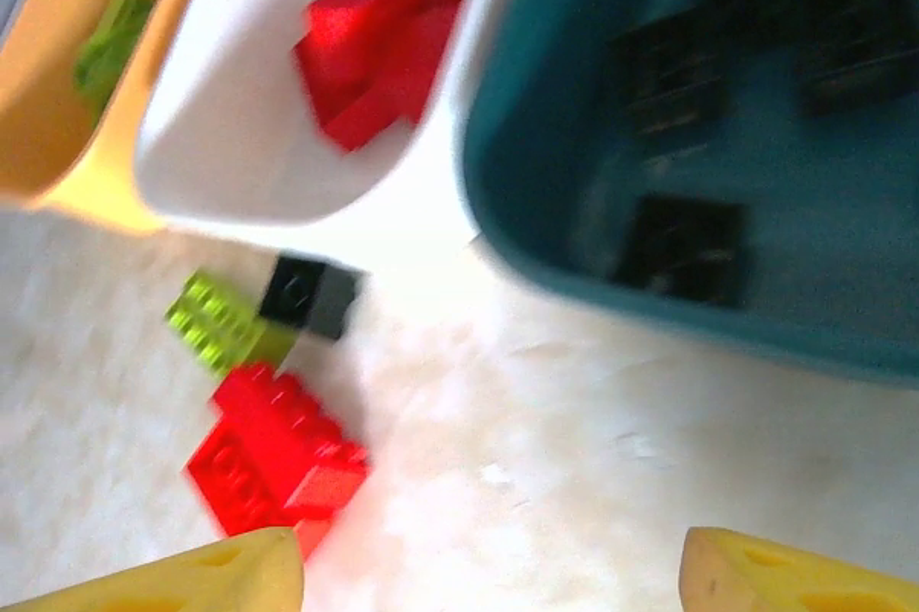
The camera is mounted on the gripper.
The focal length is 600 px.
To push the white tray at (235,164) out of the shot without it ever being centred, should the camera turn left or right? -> Right
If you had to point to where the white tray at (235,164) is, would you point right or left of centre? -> Left
